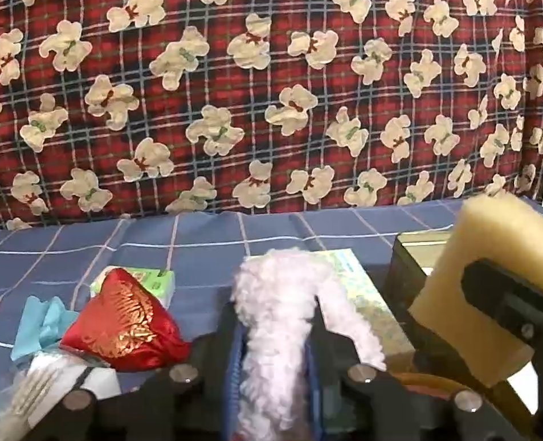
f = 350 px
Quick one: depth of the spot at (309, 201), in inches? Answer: 21.3 inches, roughly.
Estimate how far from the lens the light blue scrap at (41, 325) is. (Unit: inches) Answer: The light blue scrap at (41, 325) sits about 8.8 inches away.
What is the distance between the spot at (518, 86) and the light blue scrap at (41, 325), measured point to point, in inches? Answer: About 32.7 inches, straight-line.
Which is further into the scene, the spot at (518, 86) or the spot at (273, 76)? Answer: Farther: the spot at (518, 86)
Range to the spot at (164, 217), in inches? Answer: Roughly 18.6 inches from the viewpoint.
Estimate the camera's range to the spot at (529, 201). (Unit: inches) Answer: The depth is 23.2 inches.
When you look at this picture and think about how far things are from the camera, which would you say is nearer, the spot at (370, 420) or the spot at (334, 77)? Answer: the spot at (370, 420)
